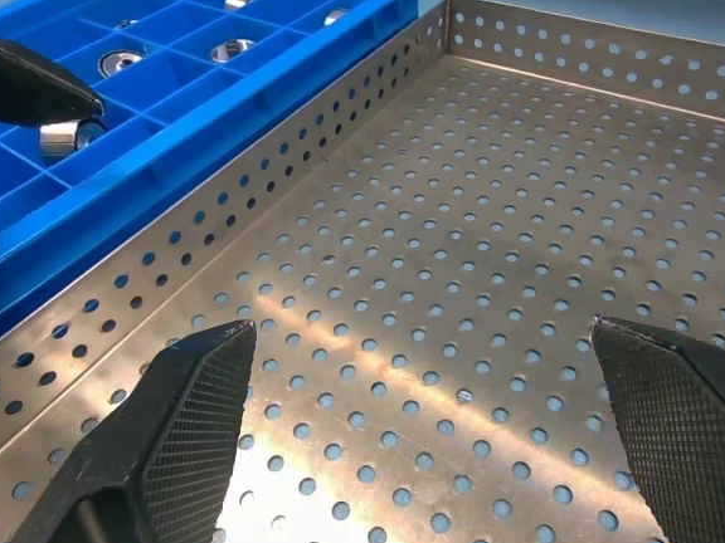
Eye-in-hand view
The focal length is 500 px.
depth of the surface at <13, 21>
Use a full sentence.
Measured from the camera, the surface at <13, 21> is 0.372 m away.

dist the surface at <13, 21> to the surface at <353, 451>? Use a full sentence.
The surface at <353, 451> lies at a distance from the surface at <13, 21> of about 0.405 m.

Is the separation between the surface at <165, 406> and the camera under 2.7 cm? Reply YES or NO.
NO.

